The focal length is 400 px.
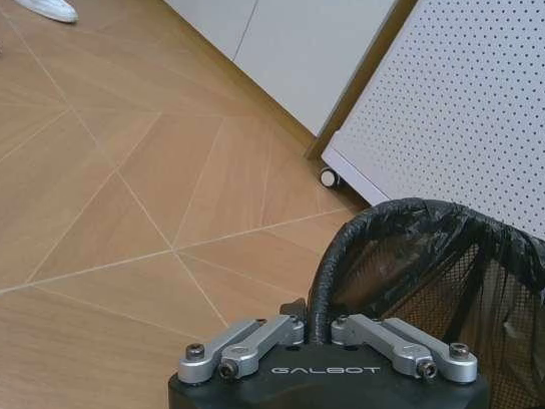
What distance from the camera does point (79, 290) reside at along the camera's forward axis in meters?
0.500

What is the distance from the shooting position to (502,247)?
9.56 inches

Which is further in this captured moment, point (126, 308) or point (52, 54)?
point (52, 54)

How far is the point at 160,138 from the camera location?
86.2 centimetres

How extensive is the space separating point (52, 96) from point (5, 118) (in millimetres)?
132

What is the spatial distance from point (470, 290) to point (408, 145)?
0.664 meters

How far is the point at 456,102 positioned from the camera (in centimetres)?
78.1

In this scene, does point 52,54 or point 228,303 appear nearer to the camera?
point 228,303

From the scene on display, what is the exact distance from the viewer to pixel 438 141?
0.815 meters

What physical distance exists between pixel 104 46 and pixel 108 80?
198 millimetres

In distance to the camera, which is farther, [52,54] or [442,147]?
[52,54]

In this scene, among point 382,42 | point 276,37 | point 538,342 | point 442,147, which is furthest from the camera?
point 276,37

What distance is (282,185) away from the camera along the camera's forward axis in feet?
3.081

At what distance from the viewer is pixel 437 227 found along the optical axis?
0.796 feet

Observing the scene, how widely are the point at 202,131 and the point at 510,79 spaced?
662mm

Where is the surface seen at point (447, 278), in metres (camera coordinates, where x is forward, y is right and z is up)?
(0.249, 0.114, -0.048)

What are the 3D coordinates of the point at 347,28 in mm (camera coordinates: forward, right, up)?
(958, 181, 424)

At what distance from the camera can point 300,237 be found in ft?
2.647

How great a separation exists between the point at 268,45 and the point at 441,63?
1.683 ft

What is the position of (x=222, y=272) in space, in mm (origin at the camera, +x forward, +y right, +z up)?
(633, -78, -109)

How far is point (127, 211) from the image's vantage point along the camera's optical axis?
646 millimetres

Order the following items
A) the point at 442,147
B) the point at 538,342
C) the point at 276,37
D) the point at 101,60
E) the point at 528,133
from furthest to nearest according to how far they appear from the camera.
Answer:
the point at 276,37 > the point at 101,60 > the point at 442,147 > the point at 528,133 > the point at 538,342

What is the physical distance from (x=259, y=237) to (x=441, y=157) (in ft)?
1.366
